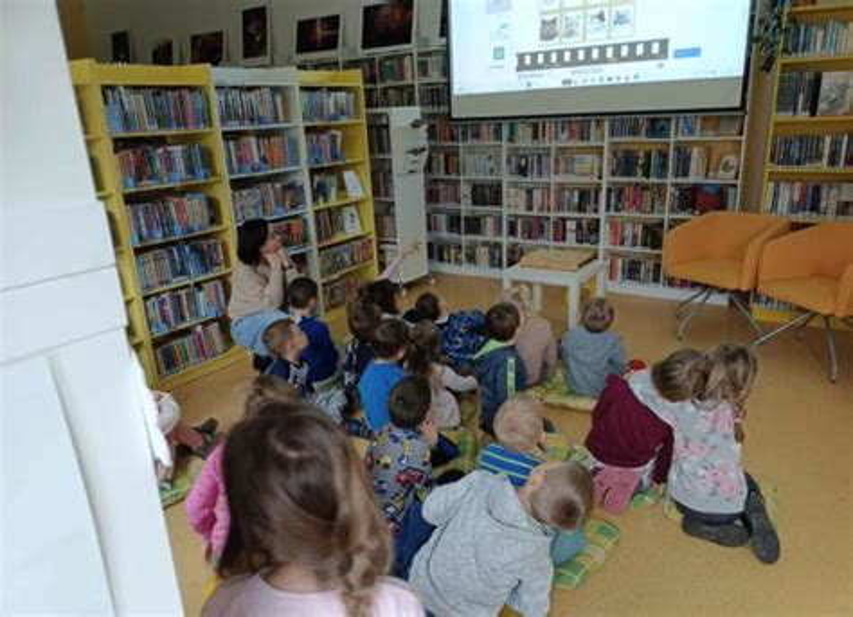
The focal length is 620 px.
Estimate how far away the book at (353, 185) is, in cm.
480.1
